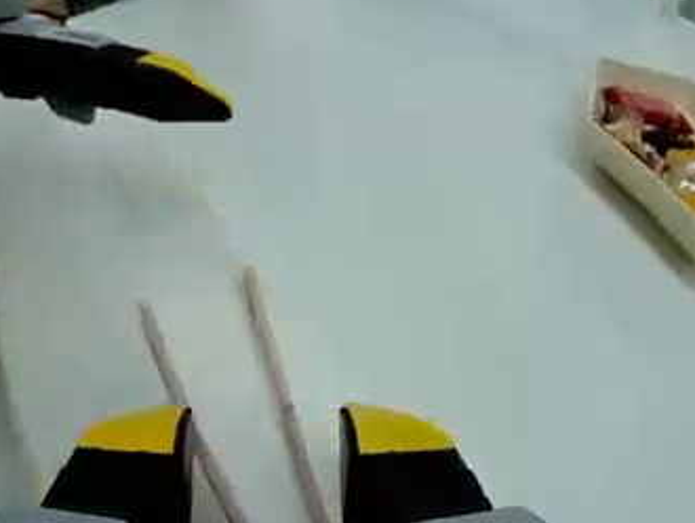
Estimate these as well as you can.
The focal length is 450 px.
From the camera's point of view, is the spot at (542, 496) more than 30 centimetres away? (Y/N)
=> N
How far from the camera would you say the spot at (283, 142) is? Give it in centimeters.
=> ~26 centimetres
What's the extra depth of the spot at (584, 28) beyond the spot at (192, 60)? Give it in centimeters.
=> ~11 centimetres
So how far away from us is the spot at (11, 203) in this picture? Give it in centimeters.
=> ~21 centimetres
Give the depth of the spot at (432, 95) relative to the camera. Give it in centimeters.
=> ~30 centimetres
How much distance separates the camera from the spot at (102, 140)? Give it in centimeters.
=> ~25 centimetres
